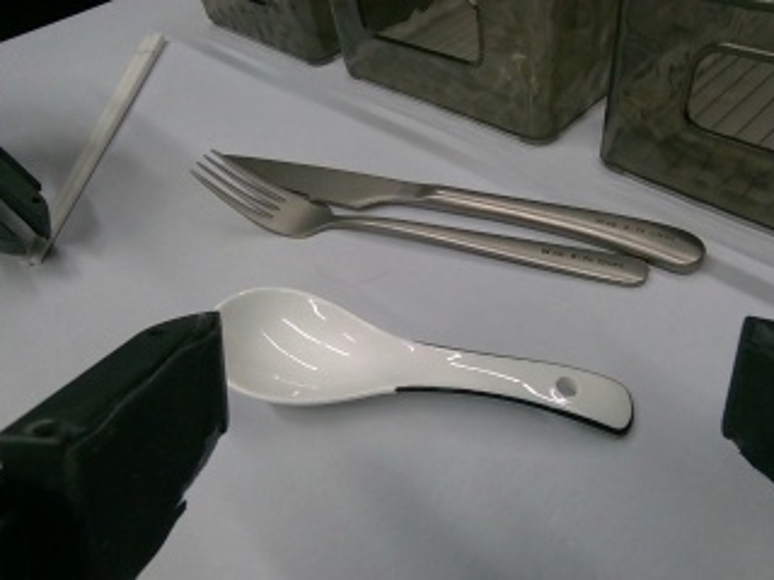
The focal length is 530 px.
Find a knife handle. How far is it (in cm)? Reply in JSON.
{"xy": [644, 238], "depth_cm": 19.2}
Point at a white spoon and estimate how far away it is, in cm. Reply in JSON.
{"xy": [308, 356], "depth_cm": 17.6}
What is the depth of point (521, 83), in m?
0.229
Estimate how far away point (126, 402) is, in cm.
6.2
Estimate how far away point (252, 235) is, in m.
0.234
